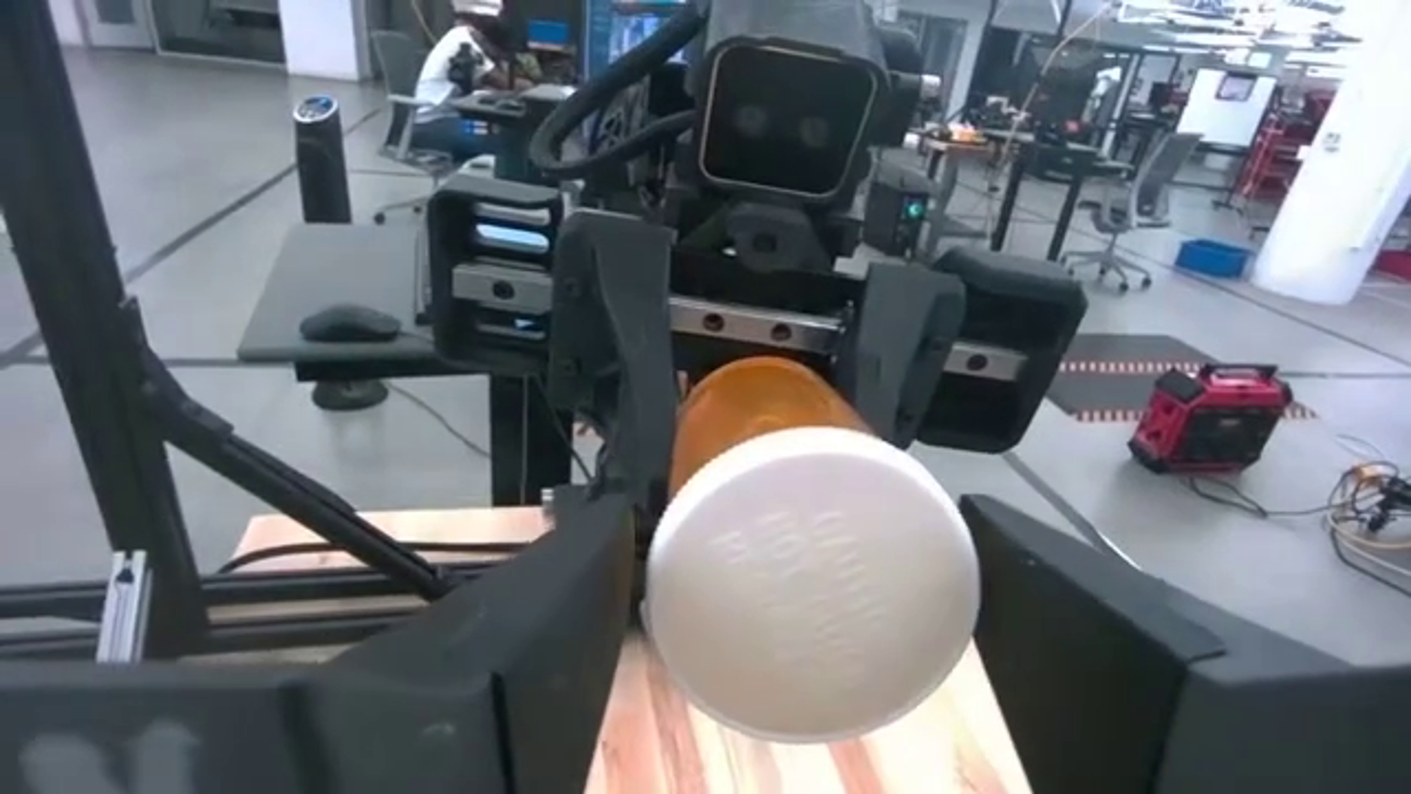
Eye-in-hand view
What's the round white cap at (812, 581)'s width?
4.4 cm
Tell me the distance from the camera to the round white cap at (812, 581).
9.4 cm
